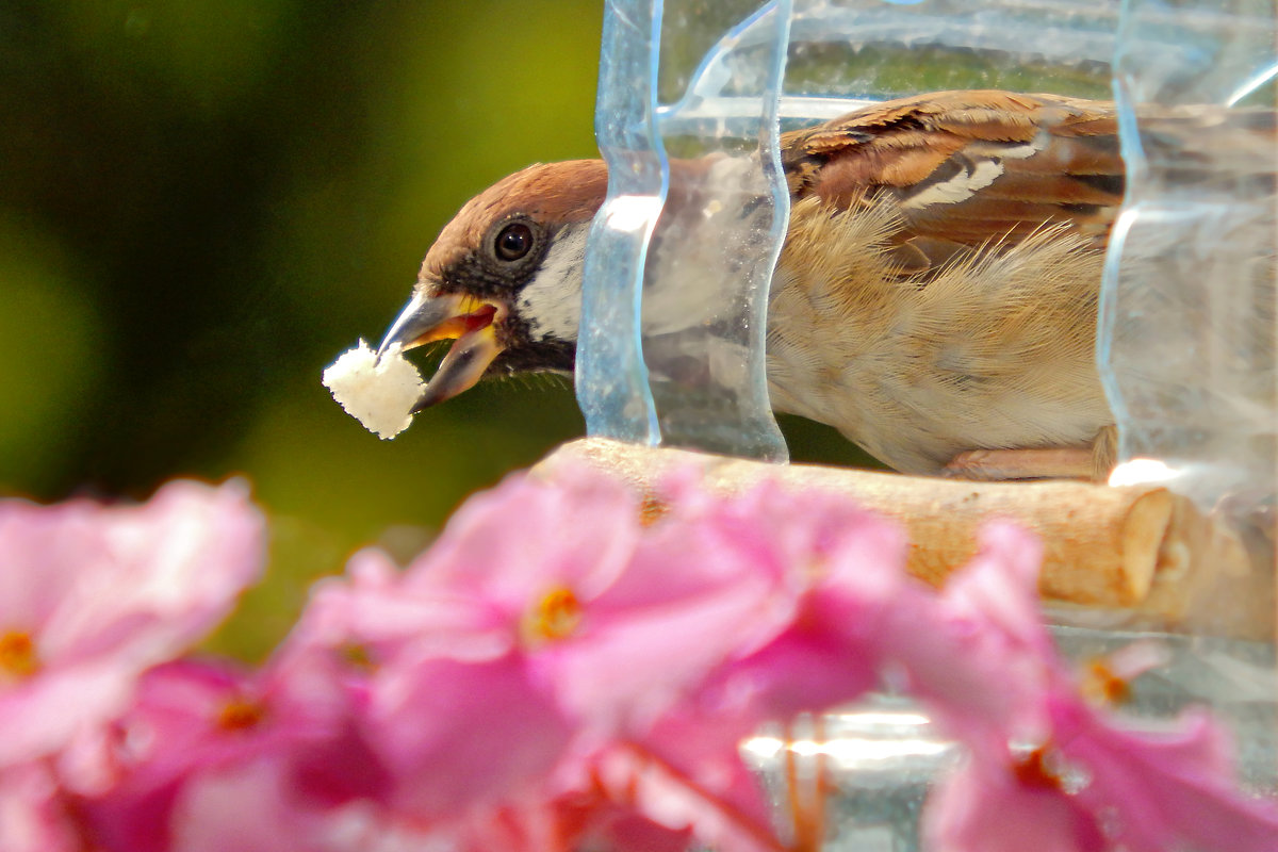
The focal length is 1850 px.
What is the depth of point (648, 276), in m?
0.165
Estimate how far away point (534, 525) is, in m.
0.110
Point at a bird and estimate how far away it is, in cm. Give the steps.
Location: (855, 283)
Opposite edges: (415, 283), (1100, 274)
Apparent size = sqrt((1100 - 415)**2 + (283 - 274)**2) = 685 px
Actual size ~ 8.5 cm
Distance = focal length * actual size / apparent size = 1850 * 8.5 / 685 = 23.0 cm
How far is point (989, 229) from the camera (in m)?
0.229
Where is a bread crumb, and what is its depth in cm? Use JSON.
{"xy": [376, 389], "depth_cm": 19.1}
